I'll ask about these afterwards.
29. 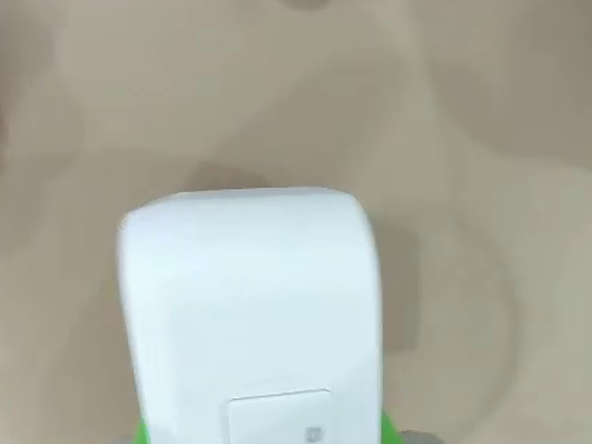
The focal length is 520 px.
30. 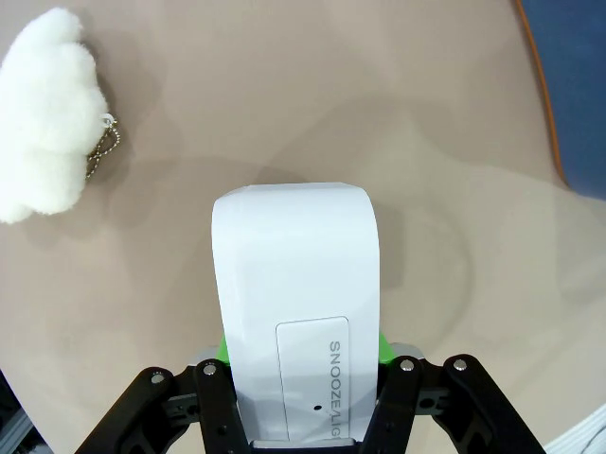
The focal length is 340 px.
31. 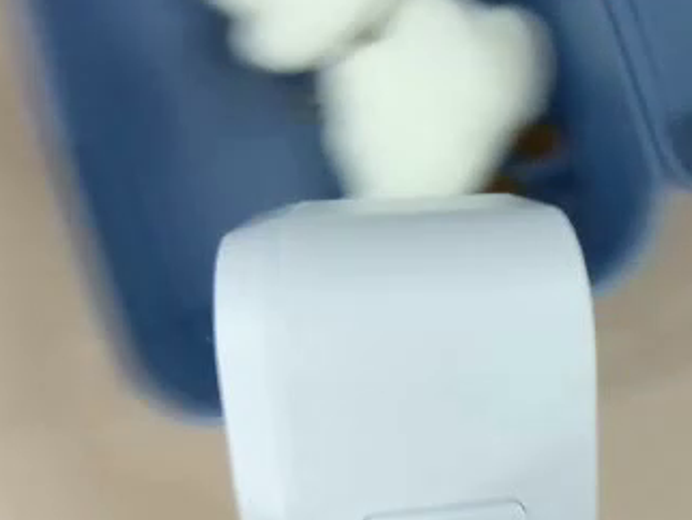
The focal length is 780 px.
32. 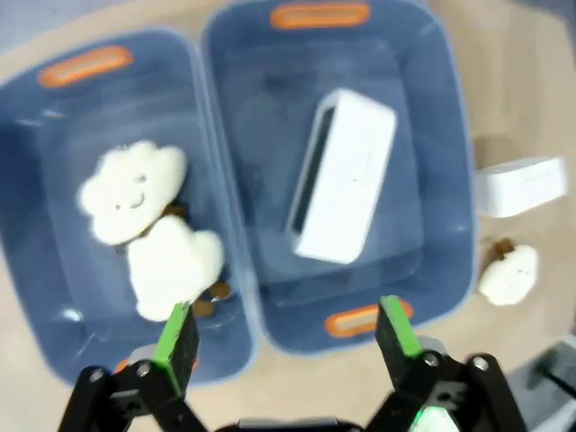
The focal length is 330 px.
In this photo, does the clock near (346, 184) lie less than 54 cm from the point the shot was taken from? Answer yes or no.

yes

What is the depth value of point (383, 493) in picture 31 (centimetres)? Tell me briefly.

The camera is 9.6 cm from point (383, 493) in picture 31.

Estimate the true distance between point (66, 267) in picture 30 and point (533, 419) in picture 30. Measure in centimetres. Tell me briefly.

I'd say 35.8 cm.

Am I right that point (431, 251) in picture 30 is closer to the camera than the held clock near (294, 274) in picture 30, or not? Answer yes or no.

no

